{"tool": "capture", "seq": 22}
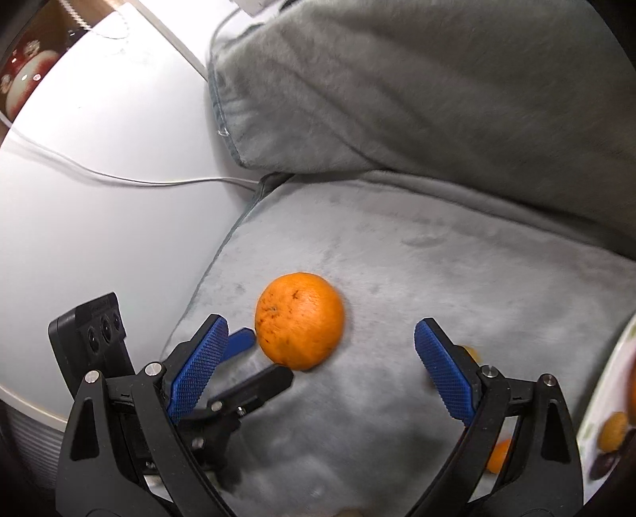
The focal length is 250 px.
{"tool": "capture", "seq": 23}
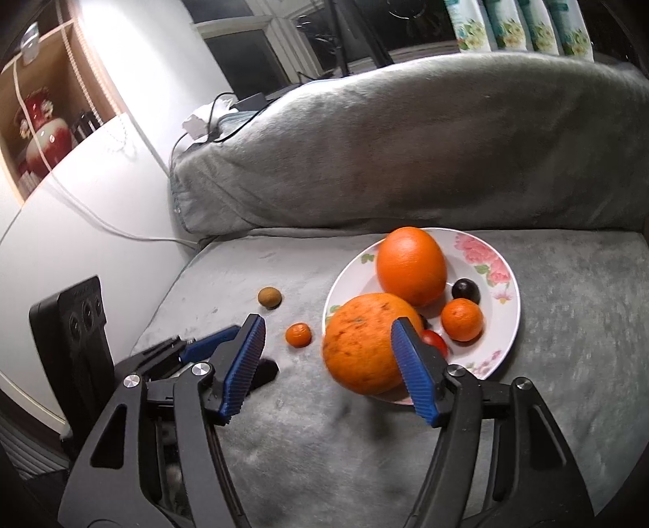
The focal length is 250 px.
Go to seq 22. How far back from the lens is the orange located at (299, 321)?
The depth is 6 inches.
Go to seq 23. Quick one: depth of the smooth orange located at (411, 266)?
8 inches.
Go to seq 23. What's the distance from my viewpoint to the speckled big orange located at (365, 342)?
6 inches, roughly.
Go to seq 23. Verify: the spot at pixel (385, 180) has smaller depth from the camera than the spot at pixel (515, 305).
no
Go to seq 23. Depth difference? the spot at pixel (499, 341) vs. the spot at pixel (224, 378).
That's about 3 inches.
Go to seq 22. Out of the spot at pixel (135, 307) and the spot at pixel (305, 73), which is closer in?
The spot at pixel (305, 73) is nearer the lens.
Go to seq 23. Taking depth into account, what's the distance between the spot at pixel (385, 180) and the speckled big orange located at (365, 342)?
approx 7 inches
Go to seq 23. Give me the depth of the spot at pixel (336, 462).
Its depth is about 6 inches.
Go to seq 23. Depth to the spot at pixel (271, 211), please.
Roughly 16 inches from the viewpoint.
